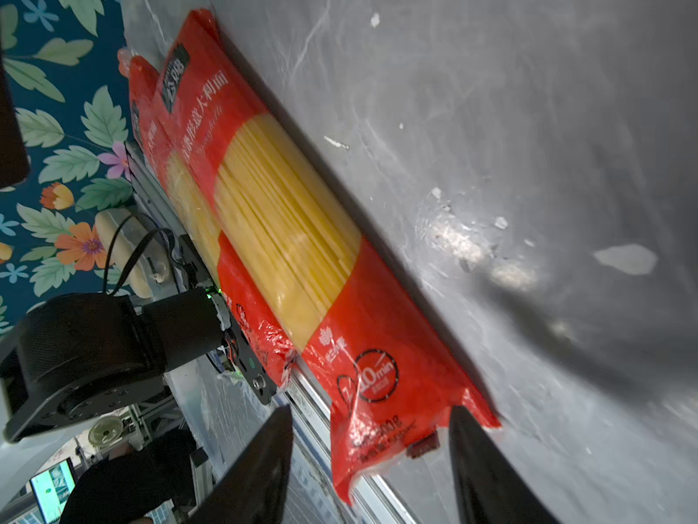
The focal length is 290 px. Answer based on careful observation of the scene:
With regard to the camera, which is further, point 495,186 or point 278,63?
point 278,63

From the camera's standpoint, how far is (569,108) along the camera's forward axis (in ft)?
0.262

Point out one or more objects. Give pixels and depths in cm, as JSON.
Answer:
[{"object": "red spaghetti pack", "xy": [292, 217], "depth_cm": 14.9}]

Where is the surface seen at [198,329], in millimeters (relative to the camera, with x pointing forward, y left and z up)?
(284, 138, -59)

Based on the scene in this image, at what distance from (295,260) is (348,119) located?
69 millimetres

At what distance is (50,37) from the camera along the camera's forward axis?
36.3 centimetres

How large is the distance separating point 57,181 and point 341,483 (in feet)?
1.793

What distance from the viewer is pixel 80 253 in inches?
20.02

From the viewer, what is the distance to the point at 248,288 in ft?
0.637

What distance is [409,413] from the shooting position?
121mm

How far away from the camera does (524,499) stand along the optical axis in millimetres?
59

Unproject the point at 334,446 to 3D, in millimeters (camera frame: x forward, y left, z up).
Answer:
(143, 6, -82)

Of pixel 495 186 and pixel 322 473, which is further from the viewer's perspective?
pixel 322 473

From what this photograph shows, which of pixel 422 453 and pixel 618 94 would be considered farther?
pixel 422 453

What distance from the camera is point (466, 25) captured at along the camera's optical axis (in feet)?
0.306

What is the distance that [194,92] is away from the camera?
0.606 feet

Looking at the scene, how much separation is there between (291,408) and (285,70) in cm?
25.2

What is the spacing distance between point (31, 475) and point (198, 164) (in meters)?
0.232
